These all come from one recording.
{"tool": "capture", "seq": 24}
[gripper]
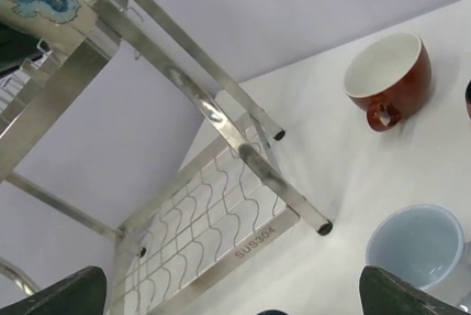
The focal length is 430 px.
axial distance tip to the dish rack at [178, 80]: 13.4 inches.
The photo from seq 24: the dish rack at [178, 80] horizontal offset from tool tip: Left: 2.6 inches.
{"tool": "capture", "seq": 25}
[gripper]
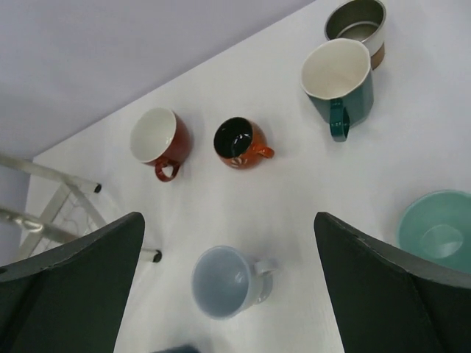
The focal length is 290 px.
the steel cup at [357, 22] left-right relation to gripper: Right.
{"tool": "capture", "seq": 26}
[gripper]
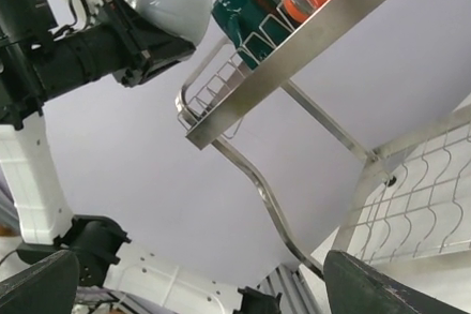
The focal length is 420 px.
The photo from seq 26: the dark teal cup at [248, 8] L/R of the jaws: Right.
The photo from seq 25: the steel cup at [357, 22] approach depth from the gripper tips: 13.9 inches.
